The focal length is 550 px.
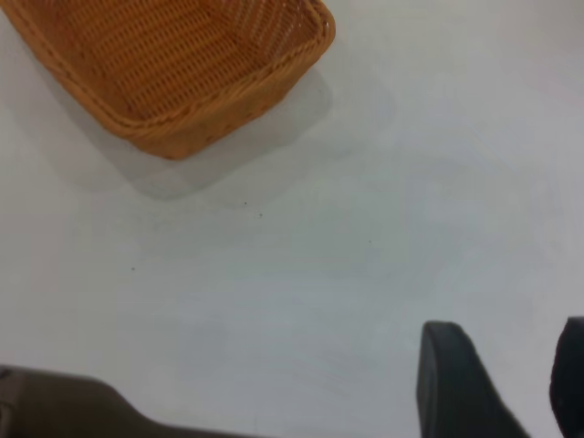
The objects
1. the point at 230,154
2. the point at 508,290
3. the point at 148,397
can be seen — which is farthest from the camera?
the point at 230,154

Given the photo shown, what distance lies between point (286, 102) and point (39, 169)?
0.224 metres

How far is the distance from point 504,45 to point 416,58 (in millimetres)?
90

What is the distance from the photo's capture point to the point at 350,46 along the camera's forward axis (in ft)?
1.793

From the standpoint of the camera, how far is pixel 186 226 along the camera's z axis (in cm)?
46.0

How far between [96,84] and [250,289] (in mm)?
231

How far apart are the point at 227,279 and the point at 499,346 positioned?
215mm

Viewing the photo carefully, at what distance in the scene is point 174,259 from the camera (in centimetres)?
44.7

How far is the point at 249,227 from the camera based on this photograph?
0.461 m

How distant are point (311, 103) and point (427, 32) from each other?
0.147 m

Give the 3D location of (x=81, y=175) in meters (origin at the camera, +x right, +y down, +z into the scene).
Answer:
(-0.176, -0.041, 0.478)

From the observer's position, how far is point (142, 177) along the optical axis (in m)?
0.479

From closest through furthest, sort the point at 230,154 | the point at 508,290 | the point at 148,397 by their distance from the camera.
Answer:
1. the point at 148,397
2. the point at 508,290
3. the point at 230,154

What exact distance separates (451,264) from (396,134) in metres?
0.130

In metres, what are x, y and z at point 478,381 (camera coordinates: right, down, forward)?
(0.034, 0.028, 0.098)

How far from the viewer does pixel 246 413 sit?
1.310 ft

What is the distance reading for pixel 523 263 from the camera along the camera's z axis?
1.490 ft

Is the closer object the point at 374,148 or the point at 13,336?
the point at 13,336

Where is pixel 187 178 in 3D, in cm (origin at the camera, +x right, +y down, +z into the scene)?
(-8.6, -3.9, 48.0)

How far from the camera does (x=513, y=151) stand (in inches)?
19.65

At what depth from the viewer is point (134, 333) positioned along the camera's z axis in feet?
1.383

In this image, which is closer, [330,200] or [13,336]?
[13,336]
